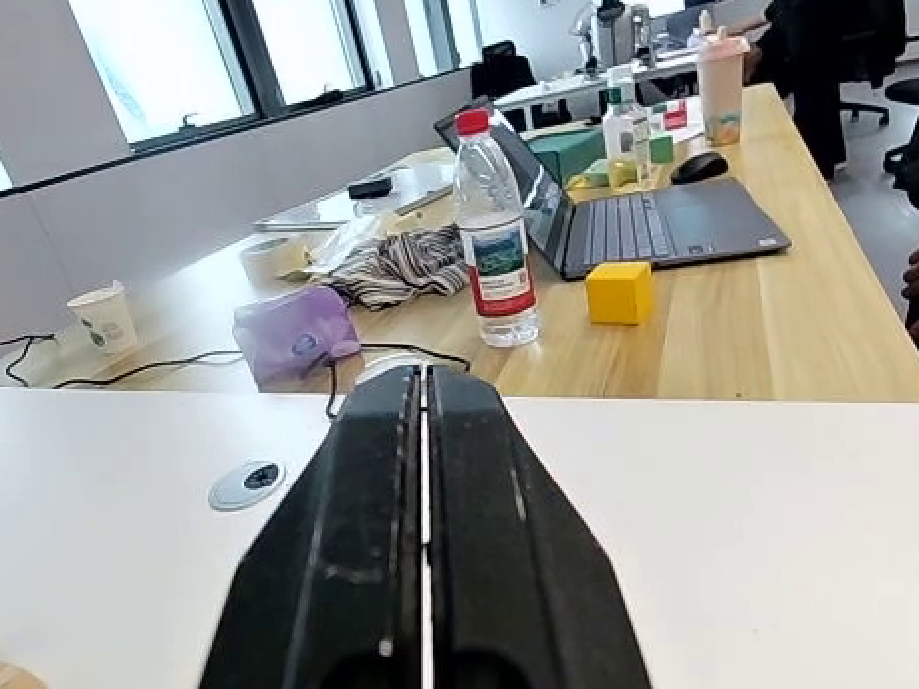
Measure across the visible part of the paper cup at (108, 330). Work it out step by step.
Actual size ~ 8.9 cm
Edge pixels: (94, 292), (117, 352)
Apparent size = sqrt((117 - 94)**2 + (352 - 292)**2) = 64 px
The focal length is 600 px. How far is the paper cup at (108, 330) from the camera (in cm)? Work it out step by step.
Depth = focal length * actual size / apparent size = 600 * 8.9 / 64 = 83.4 cm
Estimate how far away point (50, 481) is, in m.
0.542
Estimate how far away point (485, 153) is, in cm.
54.6
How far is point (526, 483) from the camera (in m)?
0.068
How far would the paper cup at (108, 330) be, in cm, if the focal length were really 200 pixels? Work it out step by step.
Depth = focal length * actual size / apparent size = 200 * 8.9 / 64 = 27.8 cm
